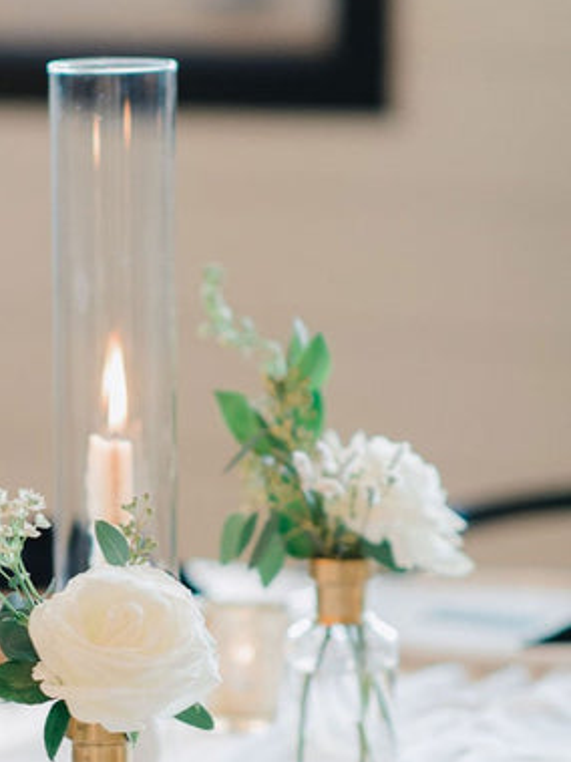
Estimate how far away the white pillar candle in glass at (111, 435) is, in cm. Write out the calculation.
Endpoints: (114, 334), (112, 524)
True size: about 10.4 cm
Apparent size = sqrt((114 - 112)^2 + (524 - 334)^2) = 190 px
Focal length: about 3540 px
Distance from the camera = focal length * true size / apparent size = 3540 * 10.4 / 190 = 193.8 cm
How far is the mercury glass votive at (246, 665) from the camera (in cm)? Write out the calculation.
Endpoints: (246, 601), (246, 730)
True size: about 8.0 cm
Apparent size = 730 - 601 = 129 px
Distance from the camera = focal length * true size / apparent size = 3540 * 8.0 / 129 = 219.5 cm
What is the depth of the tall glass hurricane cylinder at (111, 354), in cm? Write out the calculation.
Endpoints: (88, 60), (88, 565)
True size: about 27.7 cm
Apparent size = 565 - 60 = 505 px
Distance from the camera = focal length * true size / apparent size = 3540 * 27.7 / 505 = 194.2 cm
